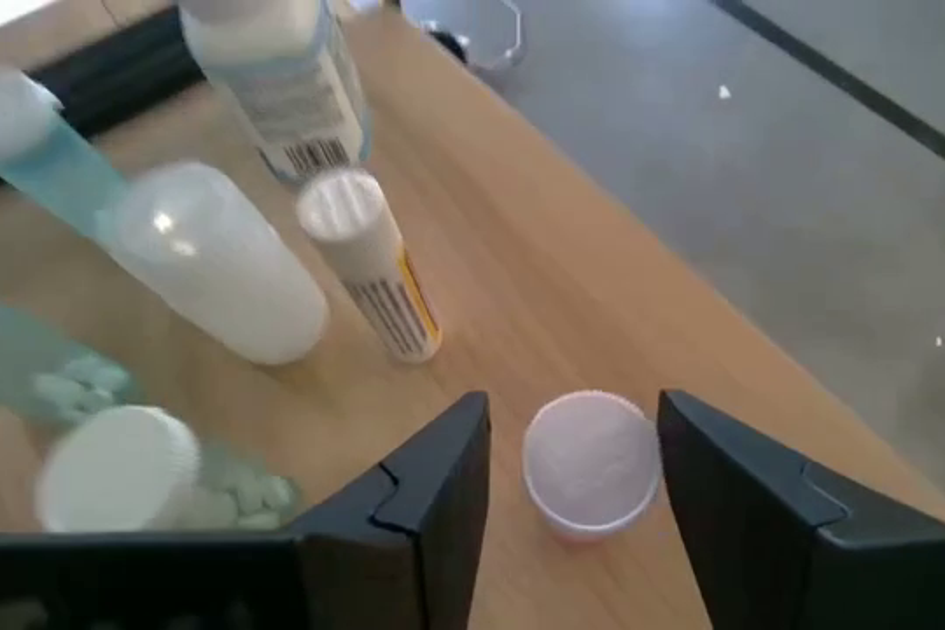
the white cap distance to camera ... 0.10 m
